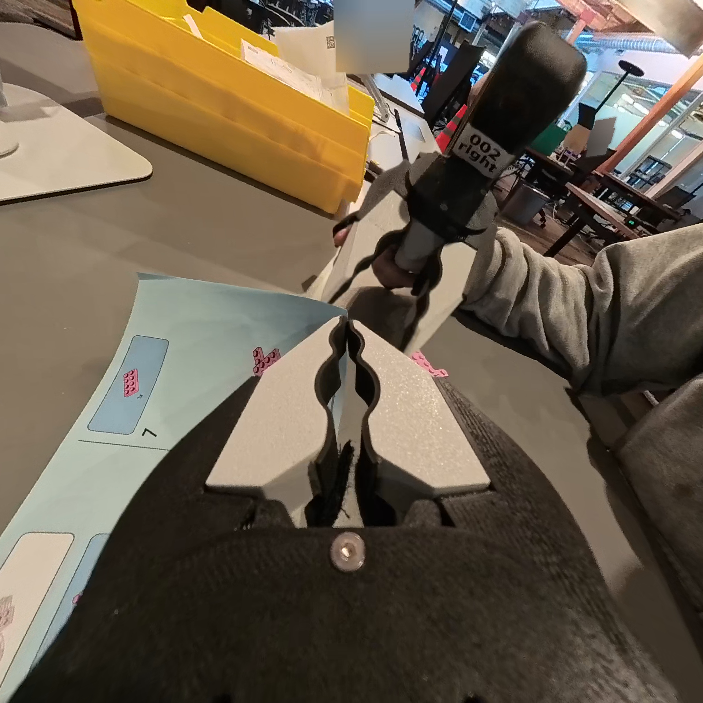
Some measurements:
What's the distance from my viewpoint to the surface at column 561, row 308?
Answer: Roughly 12.9 in
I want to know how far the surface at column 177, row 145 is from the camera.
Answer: Roughly 13.2 in
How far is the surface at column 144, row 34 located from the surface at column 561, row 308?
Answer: Roughly 19.1 in
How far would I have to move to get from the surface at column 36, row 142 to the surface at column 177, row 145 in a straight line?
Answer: Roughly 5.1 in
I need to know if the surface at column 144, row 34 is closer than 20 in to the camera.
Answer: Yep
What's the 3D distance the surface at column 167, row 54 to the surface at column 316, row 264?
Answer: Roughly 9.2 in
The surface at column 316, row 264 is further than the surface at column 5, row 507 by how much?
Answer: Roughly 7.2 in
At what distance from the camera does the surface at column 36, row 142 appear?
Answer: Roughly 9.5 in
